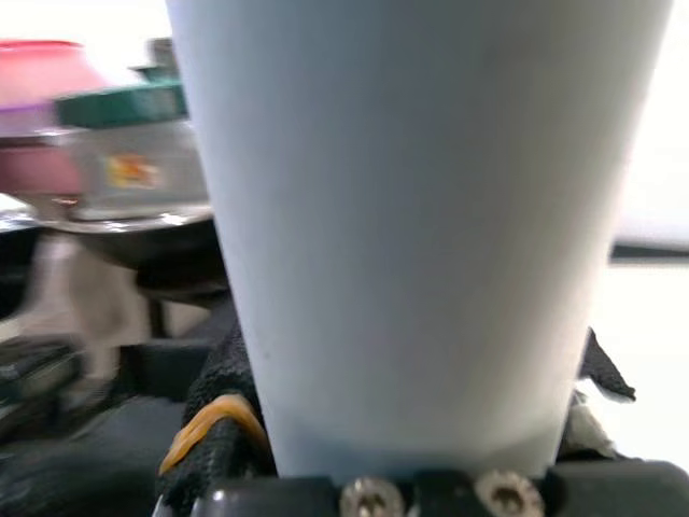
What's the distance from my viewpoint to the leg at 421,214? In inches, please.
approx. 2 inches
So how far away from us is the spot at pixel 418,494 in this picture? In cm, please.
approx. 6 centimetres
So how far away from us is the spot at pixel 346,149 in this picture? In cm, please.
approx. 4 centimetres
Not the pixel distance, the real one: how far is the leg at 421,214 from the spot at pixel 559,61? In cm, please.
approx. 2 centimetres
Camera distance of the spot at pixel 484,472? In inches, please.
approx. 3 inches
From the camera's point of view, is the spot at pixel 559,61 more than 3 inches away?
no
